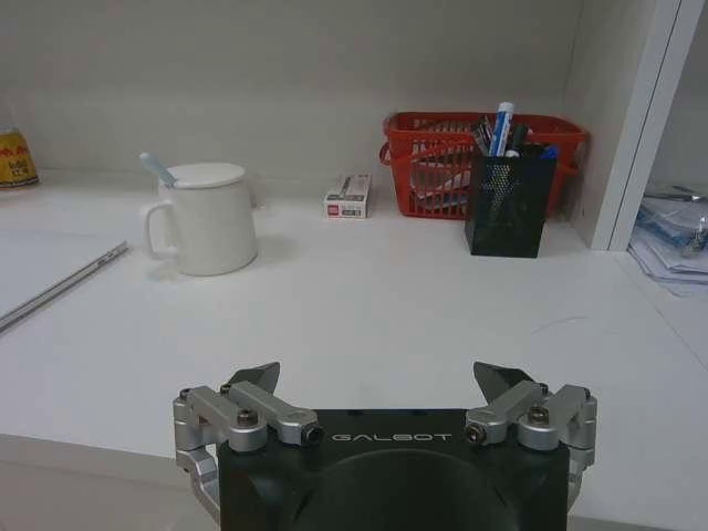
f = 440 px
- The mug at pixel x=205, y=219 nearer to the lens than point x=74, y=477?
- no
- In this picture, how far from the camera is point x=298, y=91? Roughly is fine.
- 70 centimetres
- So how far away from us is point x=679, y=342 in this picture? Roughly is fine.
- 34 centimetres
